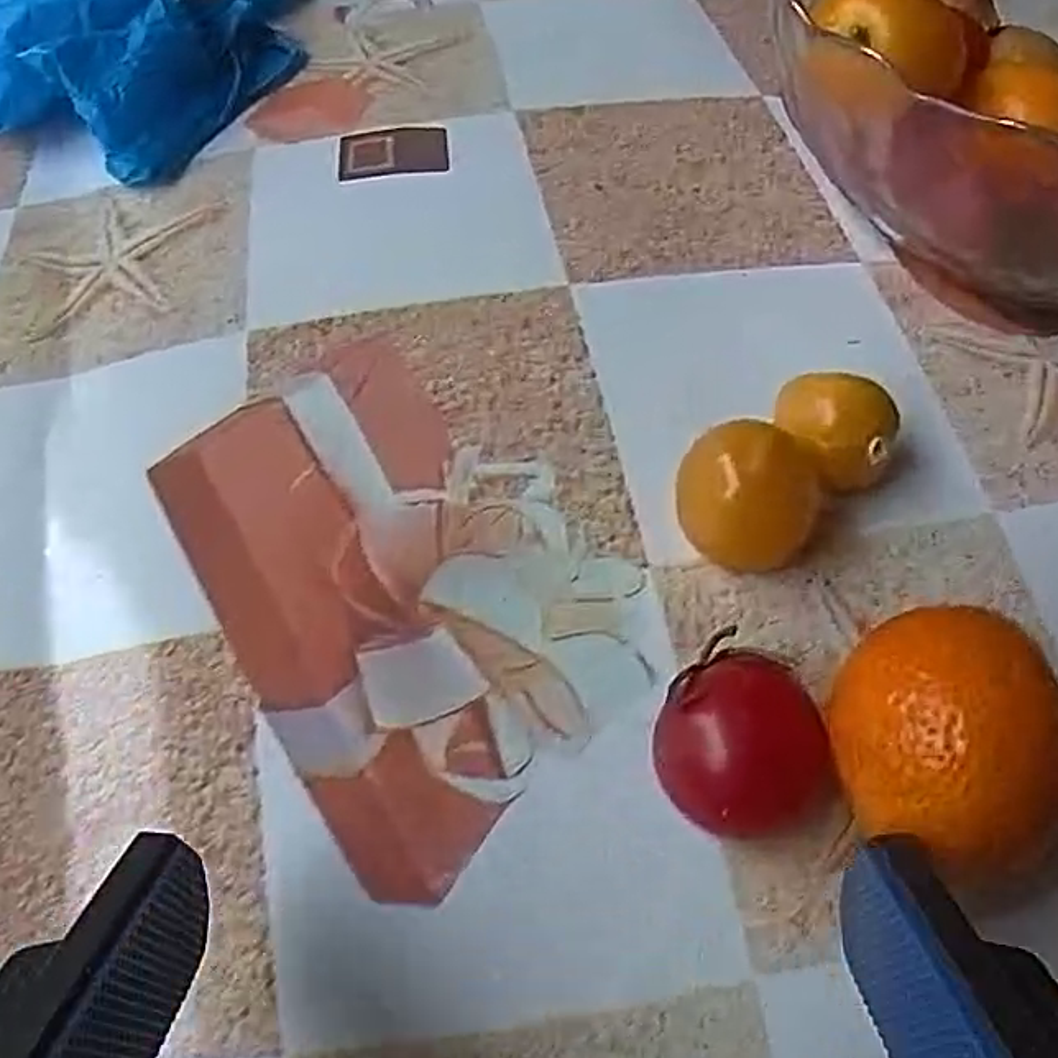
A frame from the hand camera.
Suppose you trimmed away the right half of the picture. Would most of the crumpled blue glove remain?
yes
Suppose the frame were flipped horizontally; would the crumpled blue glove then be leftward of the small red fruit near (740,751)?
no
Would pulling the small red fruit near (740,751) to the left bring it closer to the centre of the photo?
yes
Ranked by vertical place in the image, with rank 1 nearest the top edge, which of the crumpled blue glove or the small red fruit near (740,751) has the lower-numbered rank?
the crumpled blue glove
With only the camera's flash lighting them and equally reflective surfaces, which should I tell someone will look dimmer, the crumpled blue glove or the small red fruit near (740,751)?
the crumpled blue glove
